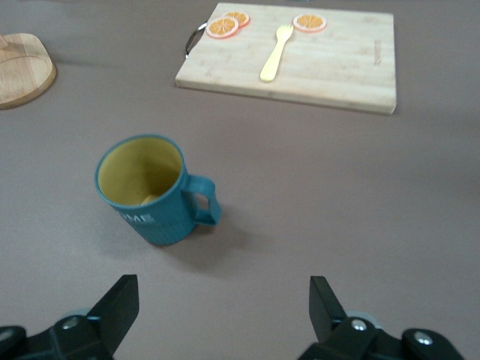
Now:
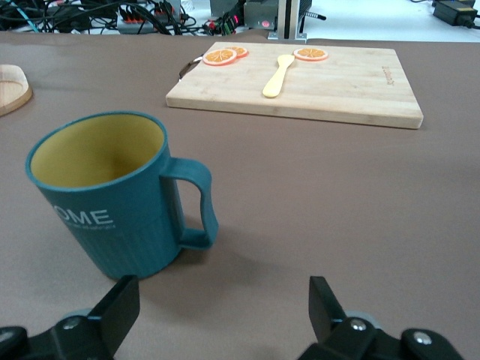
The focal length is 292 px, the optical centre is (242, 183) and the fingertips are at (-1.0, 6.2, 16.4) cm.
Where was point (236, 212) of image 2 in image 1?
[235, 193]
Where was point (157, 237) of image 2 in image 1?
[180, 222]
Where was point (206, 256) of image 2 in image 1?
[213, 228]
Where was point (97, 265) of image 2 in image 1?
[142, 237]
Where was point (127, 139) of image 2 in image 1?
[154, 152]
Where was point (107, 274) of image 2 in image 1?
[149, 241]
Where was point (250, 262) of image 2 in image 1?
[244, 232]
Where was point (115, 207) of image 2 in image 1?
[154, 213]
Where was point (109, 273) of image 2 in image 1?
[150, 241]
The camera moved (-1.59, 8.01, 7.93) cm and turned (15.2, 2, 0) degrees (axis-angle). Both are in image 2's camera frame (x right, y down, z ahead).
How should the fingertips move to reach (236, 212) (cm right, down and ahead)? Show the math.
Match in image 1: (235, 193)
Lens distortion: small
With the camera's turn undone = (235, 193) rotated by (-15.2, -2, 0) degrees = (224, 273)
Shift in y = 273 - 212 = 61 px
Pixels from centre = 273 - 183 = 90 px
Depth = (focal length * move down - pixels from centre * move ahead) / shift = (292 * 8.01 - 90 * 7.93) / 61 = (2338.92 - 713.7) / 61 = 1625.22 / 61 = 26.6 cm
Right of the camera = (x - centre x) * depth / focal length = (236 - 242) * 26.6 / 292 = -0.5 cm
Down from the camera = (y - centre y) * depth / focal length = (212 - 183) * 26.6 / 292 = 2.6 cm
Offset = (right, down, depth) - fingertips = (-0.5, 2.6, 26.6) - (-1.0, 6.2, 16.4) = (0.5, -3.6, 10.2) cm
Between the fingers? no
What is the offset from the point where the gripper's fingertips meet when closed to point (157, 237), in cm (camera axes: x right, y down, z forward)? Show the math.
Match in image 1: (180, 222)
Lens distortion: small
With the camera's turn undone = (180, 222) rotated by (-15.2, -2, 0) degrees = (164, 307)
Shift in y = 307 - 237 = 70 px
Pixels from centre = 307 - 183 = 124 px
Depth = (focal length * move down - pixels from centre * move ahead) / shift = (292 * 8.01 - 124 * 7.93) / 70 = (2338.92 - 983.32) / 70 = 1355.6 / 70 = 19.4 cm
Right of the camera = (x - centre x) * depth / focal length = (157 - 242) * 19.4 / 292 = -5.6 cm
Down from the camera = (y - centre y) * depth / focal length = (237 - 183) * 19.4 / 292 = 3.6 cm
Offset = (right, down, depth) - fingertips = (-5.6, 3.6, 19.4) - (-1.0, 6.2, 16.4) = (-4.6, -2.6, 3.0) cm
Between the fingers? no
